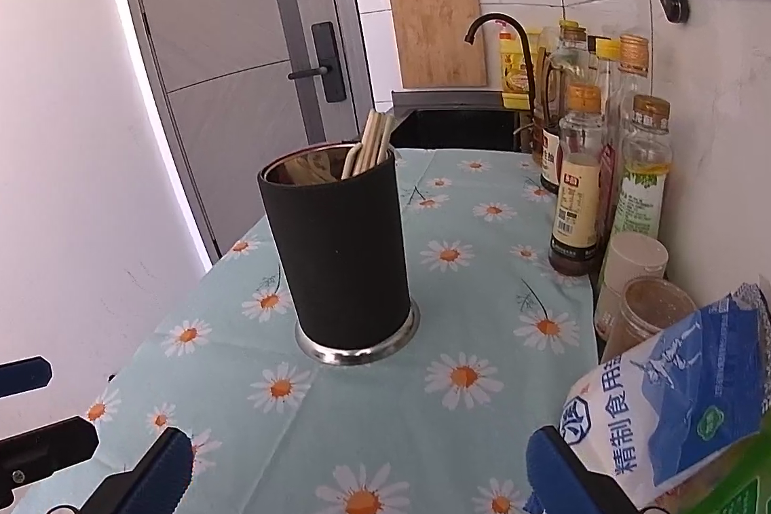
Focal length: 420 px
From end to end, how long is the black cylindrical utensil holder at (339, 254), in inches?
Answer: 7.7 inches
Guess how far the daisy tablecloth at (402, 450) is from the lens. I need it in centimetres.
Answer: 28.9 centimetres
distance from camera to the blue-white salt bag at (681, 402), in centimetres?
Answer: 16.6 centimetres
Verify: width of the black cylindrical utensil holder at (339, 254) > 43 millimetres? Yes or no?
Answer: Yes
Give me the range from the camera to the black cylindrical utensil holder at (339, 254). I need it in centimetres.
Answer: 30.3 centimetres
